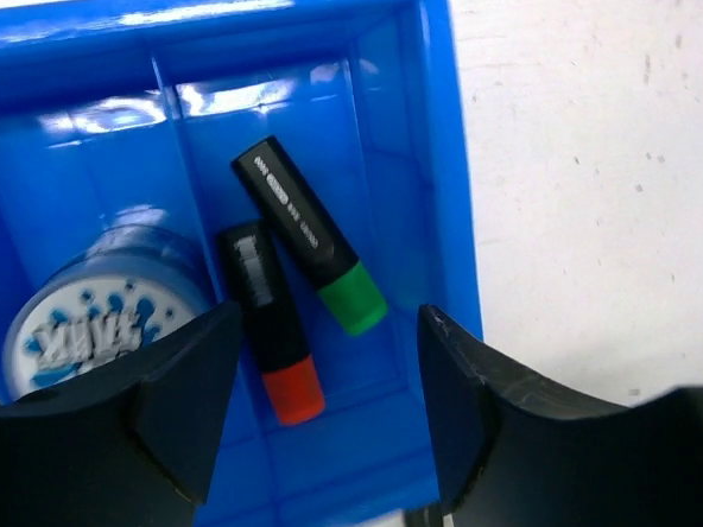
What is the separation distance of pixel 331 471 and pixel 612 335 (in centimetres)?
21.7

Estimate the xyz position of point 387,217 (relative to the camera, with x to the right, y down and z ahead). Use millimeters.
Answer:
(17, -21, 219)

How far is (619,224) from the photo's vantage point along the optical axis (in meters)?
0.290

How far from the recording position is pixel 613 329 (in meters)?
0.312

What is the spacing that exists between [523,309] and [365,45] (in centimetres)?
18.2

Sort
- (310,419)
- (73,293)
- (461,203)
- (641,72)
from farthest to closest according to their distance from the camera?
1. (641,72)
2. (310,419)
3. (461,203)
4. (73,293)

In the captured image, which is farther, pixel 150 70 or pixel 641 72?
pixel 641 72

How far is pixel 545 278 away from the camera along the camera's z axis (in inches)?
11.23

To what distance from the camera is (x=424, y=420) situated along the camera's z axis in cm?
22.7

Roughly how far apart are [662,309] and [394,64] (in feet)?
0.882

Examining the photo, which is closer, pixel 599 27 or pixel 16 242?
pixel 16 242

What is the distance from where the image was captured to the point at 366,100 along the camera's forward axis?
20.6cm

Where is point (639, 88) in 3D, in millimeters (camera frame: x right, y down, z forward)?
(166, -101, 268)

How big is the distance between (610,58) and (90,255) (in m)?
0.278

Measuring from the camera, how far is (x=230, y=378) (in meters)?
0.138

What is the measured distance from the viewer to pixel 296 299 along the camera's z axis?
0.786 feet

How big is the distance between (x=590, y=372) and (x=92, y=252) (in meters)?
0.307

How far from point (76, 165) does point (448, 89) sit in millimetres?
156

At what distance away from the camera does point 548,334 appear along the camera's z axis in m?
0.298

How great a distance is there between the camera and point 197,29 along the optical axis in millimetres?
132

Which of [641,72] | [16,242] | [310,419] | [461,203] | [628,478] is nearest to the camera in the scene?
[628,478]

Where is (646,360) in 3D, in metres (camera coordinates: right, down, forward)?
(0.208, 0.068, 0.329)

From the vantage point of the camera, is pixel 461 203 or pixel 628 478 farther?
pixel 461 203
